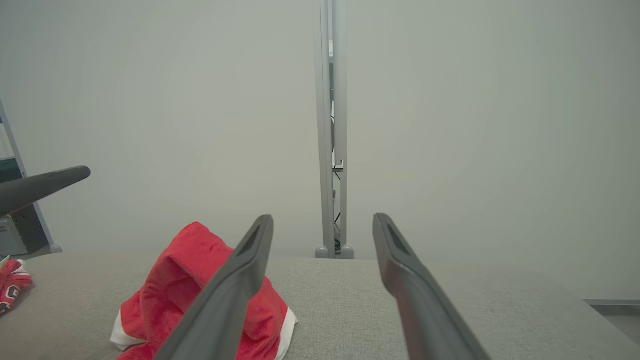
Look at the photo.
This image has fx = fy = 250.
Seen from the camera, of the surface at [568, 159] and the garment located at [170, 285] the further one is the surface at [568, 159].
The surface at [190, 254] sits 0.21 m from the camera.
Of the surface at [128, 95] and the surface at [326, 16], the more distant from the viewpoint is the surface at [128, 95].
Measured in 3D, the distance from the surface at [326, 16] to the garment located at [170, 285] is 0.63 m.
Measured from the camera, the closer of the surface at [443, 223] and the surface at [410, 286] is the surface at [410, 286].
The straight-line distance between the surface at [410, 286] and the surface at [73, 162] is 1.02 m.
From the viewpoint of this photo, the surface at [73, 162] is 0.72 m away.
